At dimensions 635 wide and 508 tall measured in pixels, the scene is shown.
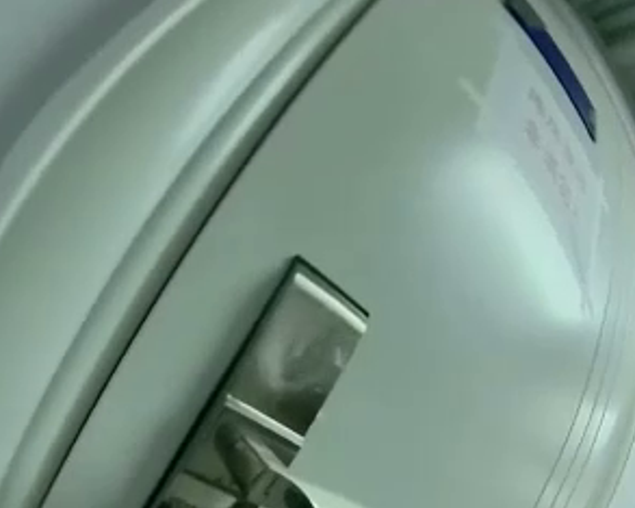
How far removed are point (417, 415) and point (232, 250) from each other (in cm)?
19.7

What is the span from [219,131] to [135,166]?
5.8 cm

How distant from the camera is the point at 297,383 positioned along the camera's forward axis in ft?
0.648

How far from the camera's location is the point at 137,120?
0.575 feet

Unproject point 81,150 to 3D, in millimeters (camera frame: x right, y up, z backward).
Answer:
(-122, 66, -157)

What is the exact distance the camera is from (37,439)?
118 millimetres

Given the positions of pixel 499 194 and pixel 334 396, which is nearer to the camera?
pixel 334 396

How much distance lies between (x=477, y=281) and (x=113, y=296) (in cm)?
29.7

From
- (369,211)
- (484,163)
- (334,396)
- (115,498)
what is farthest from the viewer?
(484,163)

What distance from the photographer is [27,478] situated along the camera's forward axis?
0.351 ft

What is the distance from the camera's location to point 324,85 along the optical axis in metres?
0.260

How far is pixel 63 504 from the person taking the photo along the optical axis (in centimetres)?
11.5

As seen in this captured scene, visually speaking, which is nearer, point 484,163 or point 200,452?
point 200,452

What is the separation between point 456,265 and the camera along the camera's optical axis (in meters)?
0.294

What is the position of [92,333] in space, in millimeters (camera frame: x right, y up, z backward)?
(-122, -37, -149)

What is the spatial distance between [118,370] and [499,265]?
0.343m

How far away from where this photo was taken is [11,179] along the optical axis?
13.7 cm

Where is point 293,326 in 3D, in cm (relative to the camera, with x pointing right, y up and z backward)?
(-1.4, -4.4, -20.2)

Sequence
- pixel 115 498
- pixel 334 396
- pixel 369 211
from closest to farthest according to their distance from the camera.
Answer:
1. pixel 115 498
2. pixel 334 396
3. pixel 369 211

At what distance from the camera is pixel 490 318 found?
0.310 meters

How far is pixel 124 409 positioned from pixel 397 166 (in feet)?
0.872

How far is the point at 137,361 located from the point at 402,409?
203 mm
